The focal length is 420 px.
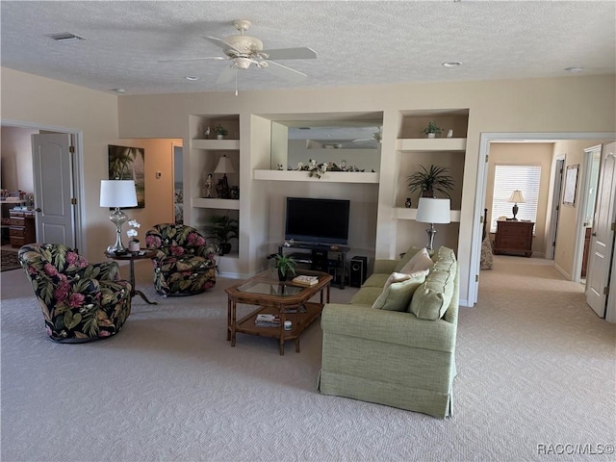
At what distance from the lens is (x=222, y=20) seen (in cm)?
320

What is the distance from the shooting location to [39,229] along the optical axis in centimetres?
659

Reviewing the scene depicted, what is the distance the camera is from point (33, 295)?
5.23m

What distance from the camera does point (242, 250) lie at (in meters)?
6.30

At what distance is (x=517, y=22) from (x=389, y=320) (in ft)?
7.82

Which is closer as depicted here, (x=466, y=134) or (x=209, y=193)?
(x=466, y=134)

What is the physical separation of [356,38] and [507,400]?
3087 mm

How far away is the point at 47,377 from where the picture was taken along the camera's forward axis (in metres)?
3.17

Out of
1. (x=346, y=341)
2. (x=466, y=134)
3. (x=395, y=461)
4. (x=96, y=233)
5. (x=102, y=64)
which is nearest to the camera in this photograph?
(x=395, y=461)

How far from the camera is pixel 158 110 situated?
642 cm

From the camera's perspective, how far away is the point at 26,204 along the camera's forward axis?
8.90 m

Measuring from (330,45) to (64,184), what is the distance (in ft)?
15.5

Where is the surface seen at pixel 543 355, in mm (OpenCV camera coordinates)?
(2131, 1129, 3773)

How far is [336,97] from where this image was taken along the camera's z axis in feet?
18.1

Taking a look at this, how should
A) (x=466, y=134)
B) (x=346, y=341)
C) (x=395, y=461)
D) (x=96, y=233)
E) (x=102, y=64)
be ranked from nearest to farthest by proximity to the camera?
(x=395, y=461), (x=346, y=341), (x=102, y=64), (x=466, y=134), (x=96, y=233)

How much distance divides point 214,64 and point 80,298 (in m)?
2.72

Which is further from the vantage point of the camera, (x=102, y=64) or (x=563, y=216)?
(x=563, y=216)

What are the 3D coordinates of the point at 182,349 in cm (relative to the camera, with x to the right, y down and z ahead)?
(-112, 106, 373)

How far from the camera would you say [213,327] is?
14.0 ft

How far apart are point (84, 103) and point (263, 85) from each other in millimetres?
2755

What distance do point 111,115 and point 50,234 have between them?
6.84ft

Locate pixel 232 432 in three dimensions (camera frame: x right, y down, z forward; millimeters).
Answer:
(-462, 1233, 2549)

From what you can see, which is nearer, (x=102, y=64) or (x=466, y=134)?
(x=102, y=64)
